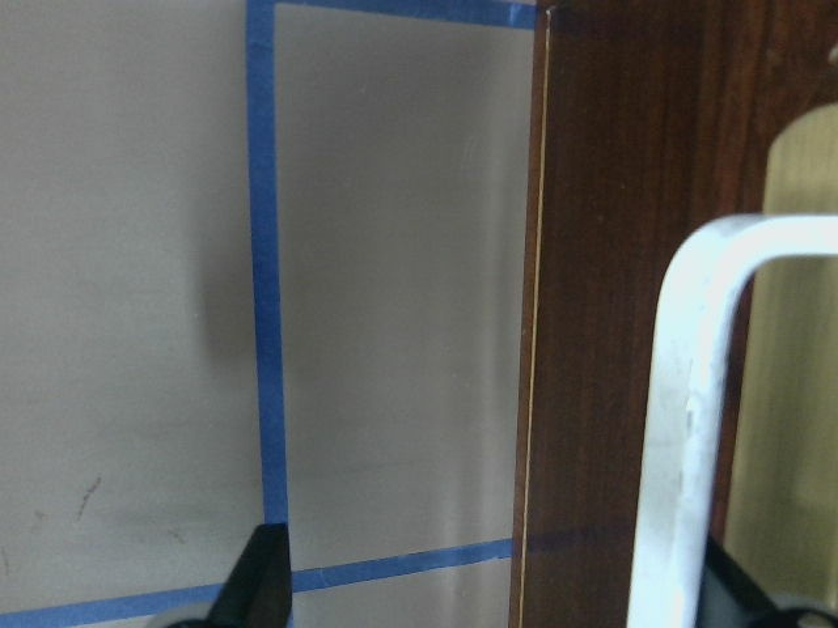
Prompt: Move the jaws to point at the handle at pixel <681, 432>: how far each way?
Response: right: 44 mm, up: 35 mm

